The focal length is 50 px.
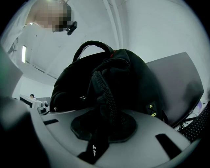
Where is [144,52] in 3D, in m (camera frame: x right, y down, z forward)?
(0.970, -0.743, 0.914)

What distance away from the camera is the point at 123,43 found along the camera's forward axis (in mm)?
1381

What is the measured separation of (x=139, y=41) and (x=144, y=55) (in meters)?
0.381

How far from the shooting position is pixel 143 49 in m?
0.884

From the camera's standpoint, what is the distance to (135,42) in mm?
1032

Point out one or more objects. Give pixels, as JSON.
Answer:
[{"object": "black shoulder strap", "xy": [95, 43]}]

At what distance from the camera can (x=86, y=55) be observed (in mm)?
2283

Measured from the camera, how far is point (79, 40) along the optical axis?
150.0cm

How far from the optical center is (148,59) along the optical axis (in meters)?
0.881

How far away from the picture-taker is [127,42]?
59.34 inches

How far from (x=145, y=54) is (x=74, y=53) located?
110.55 inches

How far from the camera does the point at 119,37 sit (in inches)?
48.44

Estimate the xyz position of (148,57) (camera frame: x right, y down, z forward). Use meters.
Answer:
(1.005, -0.586, 0.855)

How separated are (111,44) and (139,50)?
4.557 feet
